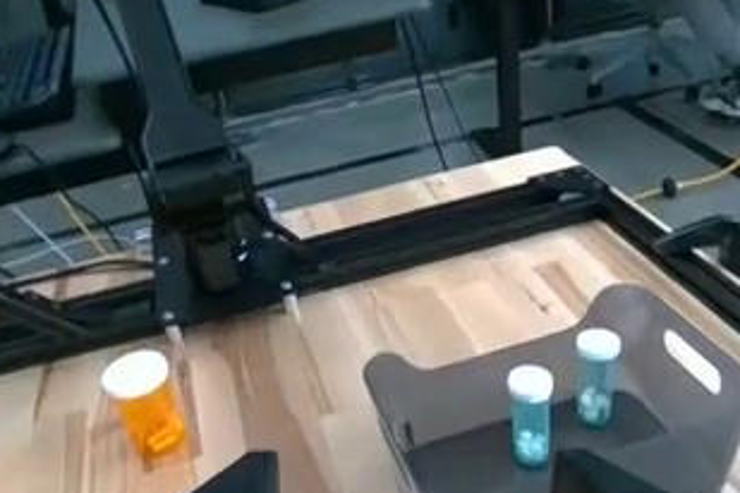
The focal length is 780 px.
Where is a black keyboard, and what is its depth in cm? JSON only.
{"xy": [20, 99], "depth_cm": 102.4}
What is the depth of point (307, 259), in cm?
72.2
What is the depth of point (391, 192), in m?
0.830
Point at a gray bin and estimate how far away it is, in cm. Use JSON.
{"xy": [669, 439], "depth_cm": 39.4}
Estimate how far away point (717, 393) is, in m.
0.436
